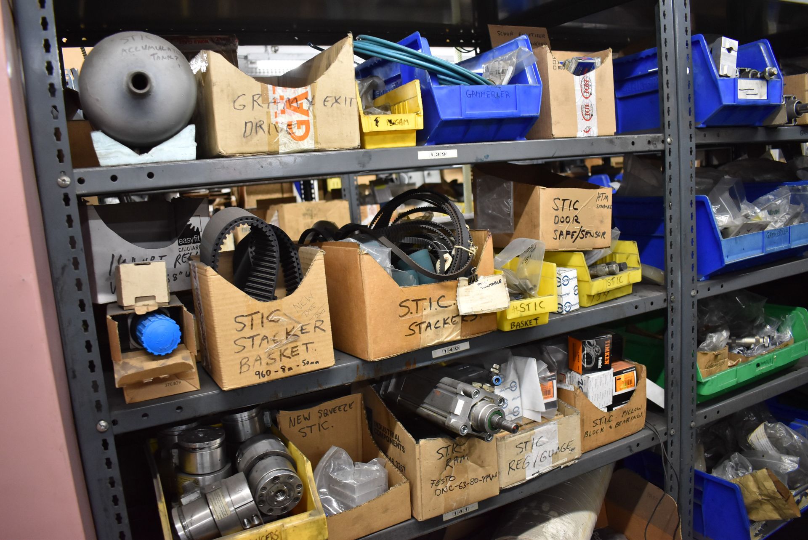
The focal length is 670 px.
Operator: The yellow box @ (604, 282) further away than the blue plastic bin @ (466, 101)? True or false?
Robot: true
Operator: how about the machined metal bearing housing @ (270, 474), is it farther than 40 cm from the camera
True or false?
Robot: true
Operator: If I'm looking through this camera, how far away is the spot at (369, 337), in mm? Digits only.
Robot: 927
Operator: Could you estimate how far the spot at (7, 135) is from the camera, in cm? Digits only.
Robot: 71.3
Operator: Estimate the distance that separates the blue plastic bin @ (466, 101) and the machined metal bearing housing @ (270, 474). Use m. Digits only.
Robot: 0.595
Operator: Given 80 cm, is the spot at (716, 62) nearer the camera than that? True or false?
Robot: false
